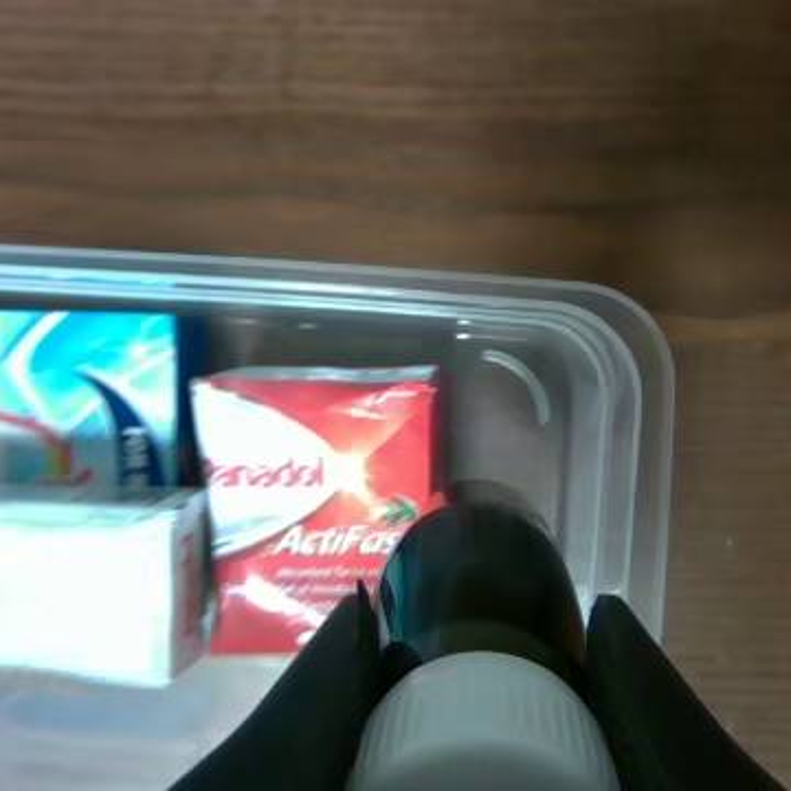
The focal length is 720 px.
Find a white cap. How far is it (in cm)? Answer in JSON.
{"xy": [480, 726], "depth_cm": 6.6}
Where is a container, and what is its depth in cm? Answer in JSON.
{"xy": [548, 350], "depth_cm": 24.5}
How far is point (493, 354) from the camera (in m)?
0.245
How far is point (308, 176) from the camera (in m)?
0.245
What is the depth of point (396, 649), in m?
0.083
